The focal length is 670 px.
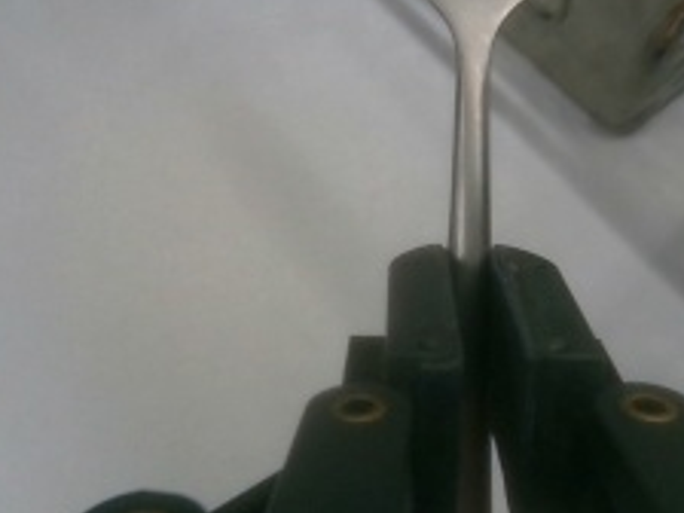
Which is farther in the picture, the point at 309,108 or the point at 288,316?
the point at 309,108

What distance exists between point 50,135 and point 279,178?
9.4cm

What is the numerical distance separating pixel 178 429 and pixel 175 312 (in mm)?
39

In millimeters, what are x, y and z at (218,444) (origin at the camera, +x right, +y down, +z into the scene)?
(-38, 59, 212)

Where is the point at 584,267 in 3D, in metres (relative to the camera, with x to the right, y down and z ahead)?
(0.080, 0.004, 0.212)

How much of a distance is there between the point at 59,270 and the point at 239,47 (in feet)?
0.352

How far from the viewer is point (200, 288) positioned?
0.233 metres

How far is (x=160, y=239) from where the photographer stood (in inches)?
9.54

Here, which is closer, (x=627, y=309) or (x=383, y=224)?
(x=627, y=309)

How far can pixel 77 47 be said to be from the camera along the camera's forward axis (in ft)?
0.915

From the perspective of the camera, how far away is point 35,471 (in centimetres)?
22.1

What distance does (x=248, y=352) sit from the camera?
22.2cm

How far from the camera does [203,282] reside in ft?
0.766

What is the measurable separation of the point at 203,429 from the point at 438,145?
0.408ft

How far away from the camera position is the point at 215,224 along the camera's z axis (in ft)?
0.789

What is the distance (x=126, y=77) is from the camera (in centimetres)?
26.9

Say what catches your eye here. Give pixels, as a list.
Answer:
- metal utensil (471, 71)

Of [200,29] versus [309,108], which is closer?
[309,108]
